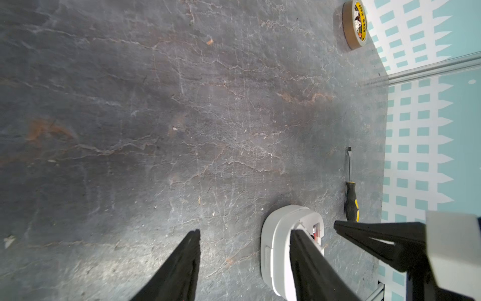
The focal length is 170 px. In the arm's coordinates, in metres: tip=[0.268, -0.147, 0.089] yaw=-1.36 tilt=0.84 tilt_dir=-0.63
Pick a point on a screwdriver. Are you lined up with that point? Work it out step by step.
Screwdriver: at (351, 207)
Spot straight below the gripper: (189, 208)
Offset right in the picture ≈ 0.352 m
Offset up in the picture ≈ -0.061 m
Picture right, in the arm's axes = (cos(yaw), sin(yaw)) = (cos(-1.36), sin(-1.36)) = (0.209, -0.978)
Picture up, in the arm's axes = (-sin(yaw), cos(yaw)) = (0.978, 0.209)
Move = offset right * picture right + offset up * picture up = 0.352 * (0.209, -0.978) + (-0.061) * (0.978, 0.209) = (0.014, -0.357) m
Goal = tip + move = (0.268, -0.147) + (0.014, -0.357) = (0.282, -0.504) m
Length of the move = sqrt(0.014^2 + (-0.357)^2) = 0.357 m
Lined up (within 0.02 m)? 0.357 >= 0.02, so no
